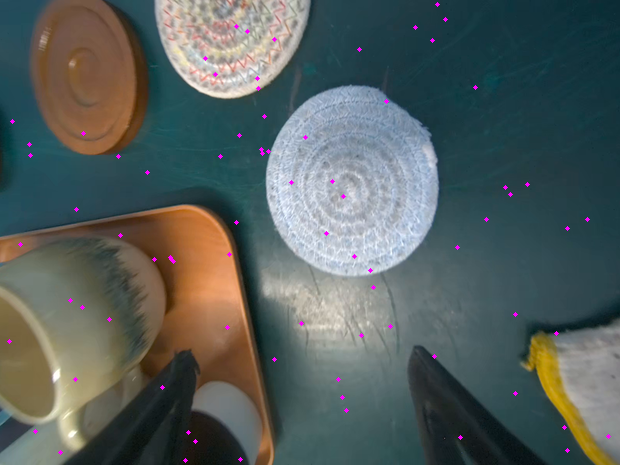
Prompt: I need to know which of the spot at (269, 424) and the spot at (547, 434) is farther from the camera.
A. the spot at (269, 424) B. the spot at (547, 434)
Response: A. the spot at (269, 424)

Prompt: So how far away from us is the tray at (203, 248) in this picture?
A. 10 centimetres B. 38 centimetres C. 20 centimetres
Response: C. 20 centimetres

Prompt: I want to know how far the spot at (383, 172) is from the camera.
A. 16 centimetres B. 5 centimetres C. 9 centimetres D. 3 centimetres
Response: A. 16 centimetres

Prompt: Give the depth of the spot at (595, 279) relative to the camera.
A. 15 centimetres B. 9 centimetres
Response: A. 15 centimetres

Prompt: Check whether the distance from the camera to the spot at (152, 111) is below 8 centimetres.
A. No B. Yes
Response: A. No

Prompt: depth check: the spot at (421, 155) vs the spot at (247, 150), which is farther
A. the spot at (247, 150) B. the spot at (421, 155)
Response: A. the spot at (247, 150)

